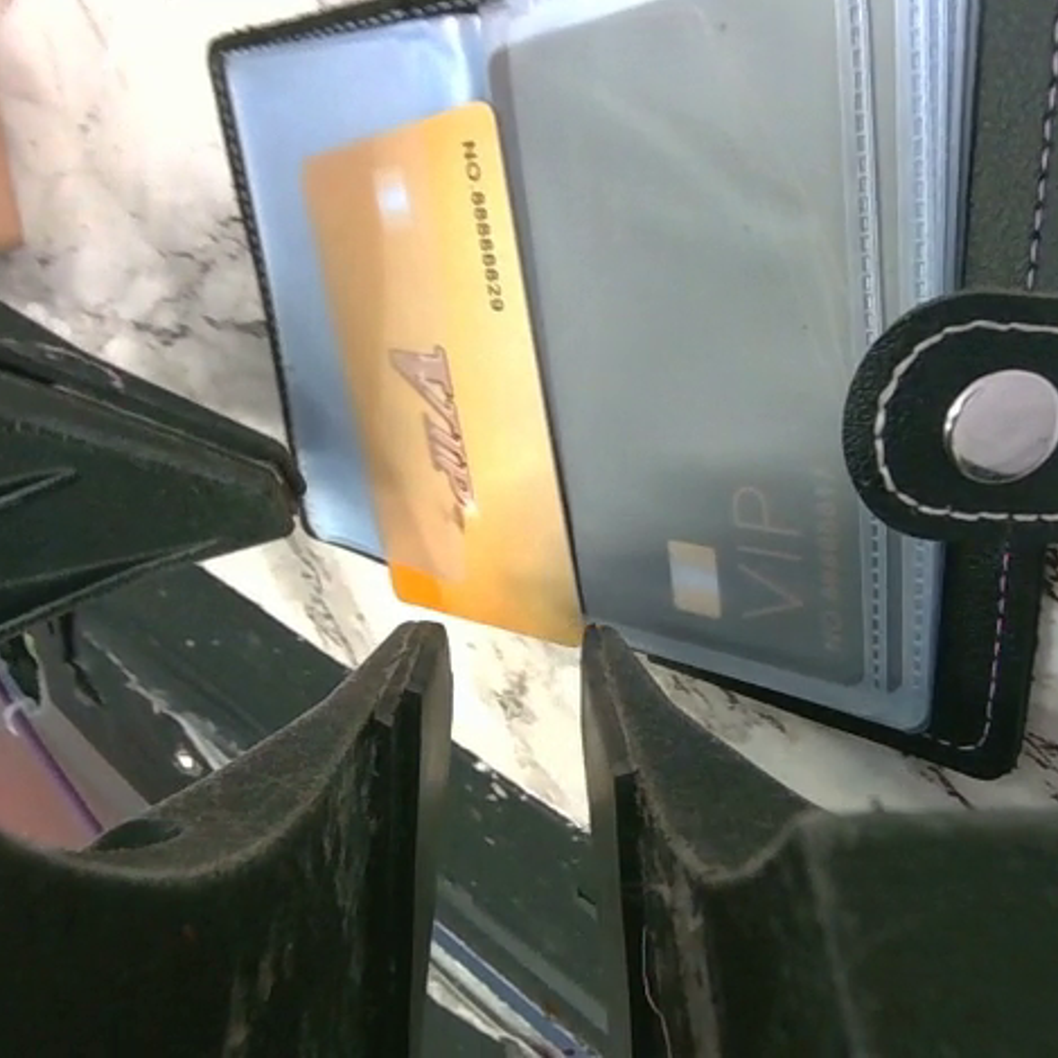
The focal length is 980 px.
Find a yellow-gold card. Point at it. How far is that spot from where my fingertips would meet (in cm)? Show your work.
Where the fingertips would meet: pixel (512, 647), depth ≈ 14.9 cm
Yellow-gold card: pixel (411, 222), depth ≈ 15.8 cm
Ahead = object depth − fingertip depth = 15.8 − 14.9 = 0.9 cm
Right of the fingertips ≈ -1.7 cm
Down from the fingertips ≈ -6.7 cm
Distance = √(ahead² + right² + down²) = √(0.9² + (-1.7)² + (-6.7)²) = 7.0 cm
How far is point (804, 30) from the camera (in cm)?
10.5
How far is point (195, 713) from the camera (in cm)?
31.3
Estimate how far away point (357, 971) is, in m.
0.084
